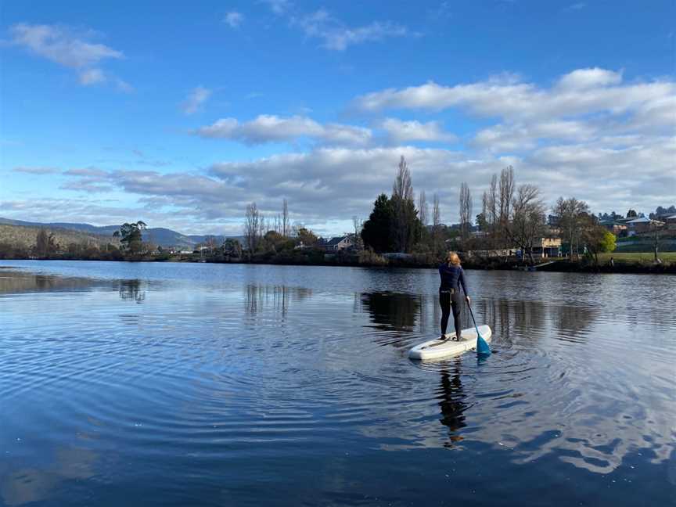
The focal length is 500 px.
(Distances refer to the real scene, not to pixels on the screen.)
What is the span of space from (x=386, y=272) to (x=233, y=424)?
5370 cm

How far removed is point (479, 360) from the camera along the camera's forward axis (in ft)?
35.0

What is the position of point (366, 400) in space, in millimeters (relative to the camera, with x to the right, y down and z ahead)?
(431, 2214, 7613)

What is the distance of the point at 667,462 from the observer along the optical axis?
5.57 m

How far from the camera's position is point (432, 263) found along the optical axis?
73.1m

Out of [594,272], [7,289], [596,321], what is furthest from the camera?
[594,272]

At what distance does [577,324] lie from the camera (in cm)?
1661

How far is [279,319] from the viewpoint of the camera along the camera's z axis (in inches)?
685

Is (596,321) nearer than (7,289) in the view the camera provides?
Yes

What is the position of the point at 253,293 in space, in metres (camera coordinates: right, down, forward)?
(-4.93, 2.34, 29.27)

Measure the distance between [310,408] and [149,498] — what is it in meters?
2.87

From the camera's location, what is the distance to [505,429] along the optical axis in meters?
6.38

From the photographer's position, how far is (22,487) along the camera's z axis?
16.0 feet

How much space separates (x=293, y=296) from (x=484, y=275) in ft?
105

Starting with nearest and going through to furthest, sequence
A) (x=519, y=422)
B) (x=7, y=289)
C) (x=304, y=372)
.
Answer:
(x=519, y=422), (x=304, y=372), (x=7, y=289)

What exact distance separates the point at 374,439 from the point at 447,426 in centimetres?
108

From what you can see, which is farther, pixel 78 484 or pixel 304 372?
pixel 304 372

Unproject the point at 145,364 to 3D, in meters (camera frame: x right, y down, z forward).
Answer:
(-3.81, 2.21, 10.01)

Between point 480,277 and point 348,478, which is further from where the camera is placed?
point 480,277

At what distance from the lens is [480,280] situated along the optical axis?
4369cm

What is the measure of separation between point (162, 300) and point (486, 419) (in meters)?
20.4

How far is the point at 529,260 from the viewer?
228 ft

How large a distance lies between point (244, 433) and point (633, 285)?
37.9 m
